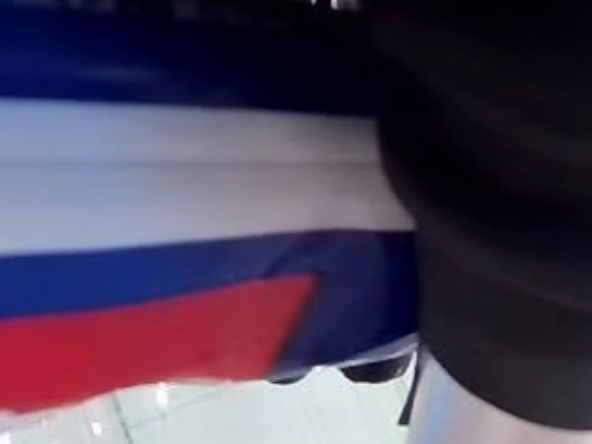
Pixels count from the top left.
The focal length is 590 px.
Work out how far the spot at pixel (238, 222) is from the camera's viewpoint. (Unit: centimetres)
7.2
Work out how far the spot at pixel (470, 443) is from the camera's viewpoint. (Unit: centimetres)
7.5
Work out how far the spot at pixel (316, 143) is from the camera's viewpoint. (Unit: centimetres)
7.5
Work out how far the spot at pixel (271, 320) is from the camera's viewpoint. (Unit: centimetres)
7.8
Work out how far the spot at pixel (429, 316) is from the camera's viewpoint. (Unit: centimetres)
7.2
